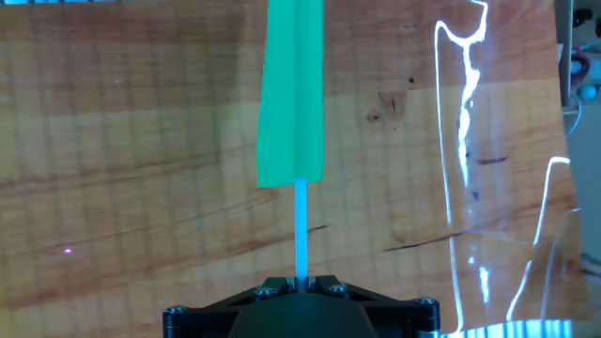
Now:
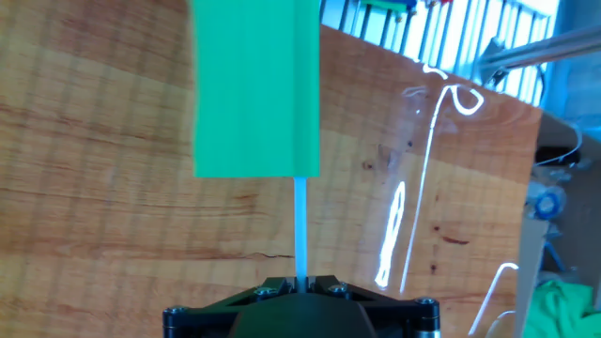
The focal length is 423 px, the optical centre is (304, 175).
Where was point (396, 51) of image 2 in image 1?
out of view
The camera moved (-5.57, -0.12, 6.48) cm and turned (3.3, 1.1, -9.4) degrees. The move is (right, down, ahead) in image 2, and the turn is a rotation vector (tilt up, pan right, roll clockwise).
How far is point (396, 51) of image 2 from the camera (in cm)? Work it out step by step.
In image 1: out of view, so can't triangulate
Depth ≈ 65.7 cm
